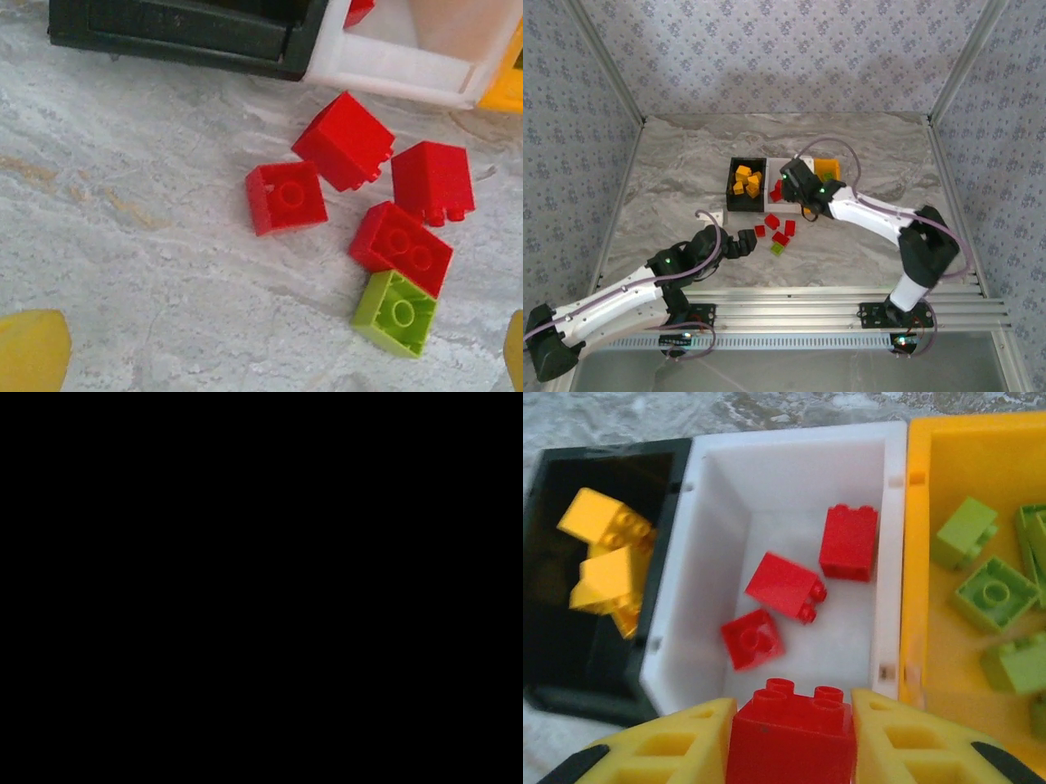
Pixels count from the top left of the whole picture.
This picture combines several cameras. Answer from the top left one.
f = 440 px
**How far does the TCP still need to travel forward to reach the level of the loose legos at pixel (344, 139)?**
14.1 cm

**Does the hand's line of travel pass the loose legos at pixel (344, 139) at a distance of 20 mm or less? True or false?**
false

